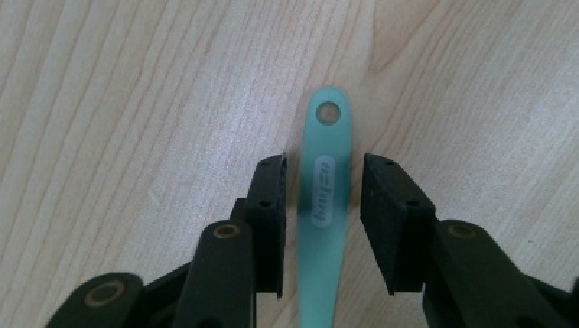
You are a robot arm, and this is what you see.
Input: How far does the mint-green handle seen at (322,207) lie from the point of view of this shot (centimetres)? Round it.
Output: 11 centimetres.
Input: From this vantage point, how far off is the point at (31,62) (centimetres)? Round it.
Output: 11 centimetres.
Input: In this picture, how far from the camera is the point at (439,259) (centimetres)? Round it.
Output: 6 centimetres.
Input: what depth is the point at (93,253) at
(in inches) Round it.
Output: 5 inches.
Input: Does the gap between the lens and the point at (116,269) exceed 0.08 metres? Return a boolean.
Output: True
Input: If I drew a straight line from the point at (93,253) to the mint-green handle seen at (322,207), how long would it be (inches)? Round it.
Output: 4 inches.
